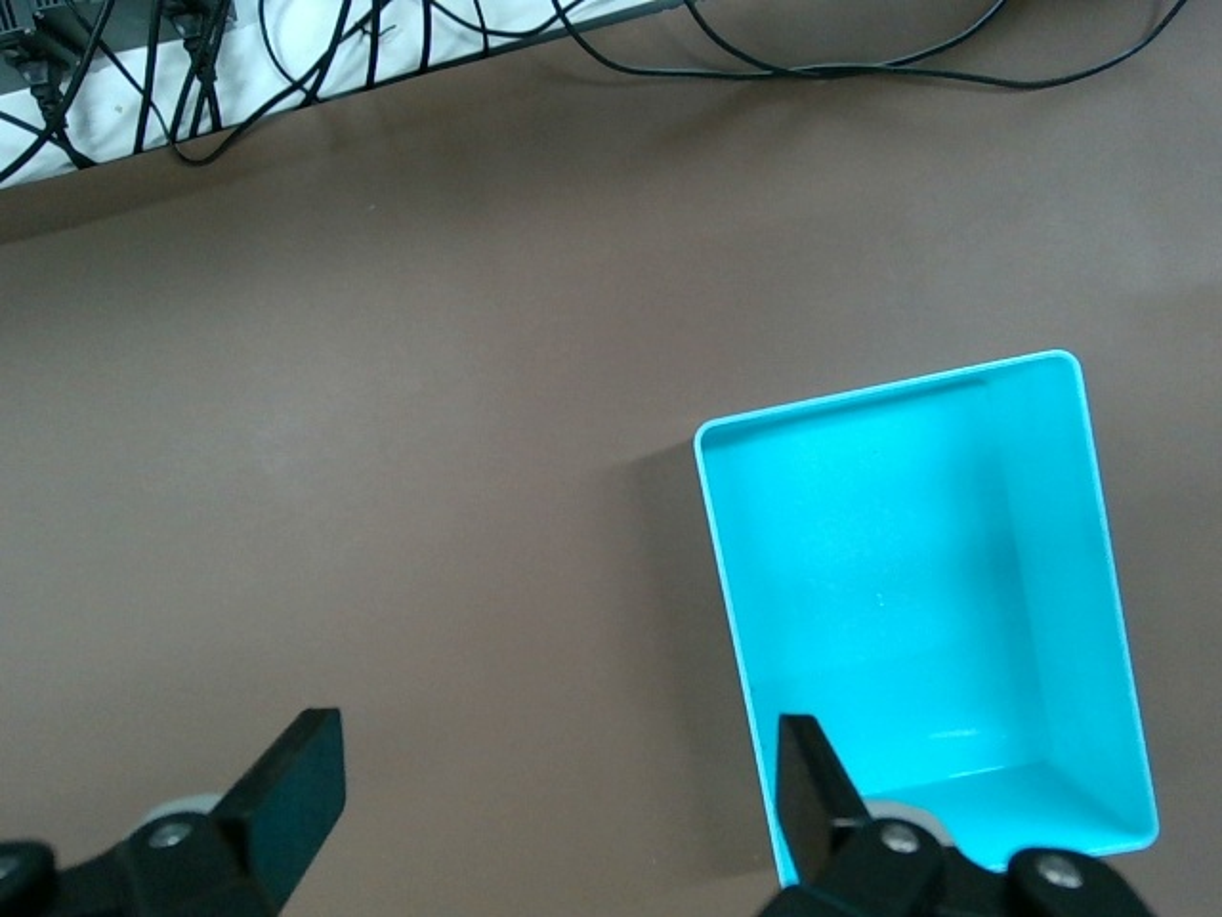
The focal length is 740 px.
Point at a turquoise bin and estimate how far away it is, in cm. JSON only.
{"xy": [913, 553], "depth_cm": 55.5}
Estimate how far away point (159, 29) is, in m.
0.55
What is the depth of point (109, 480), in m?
0.58
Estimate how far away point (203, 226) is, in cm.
57.0
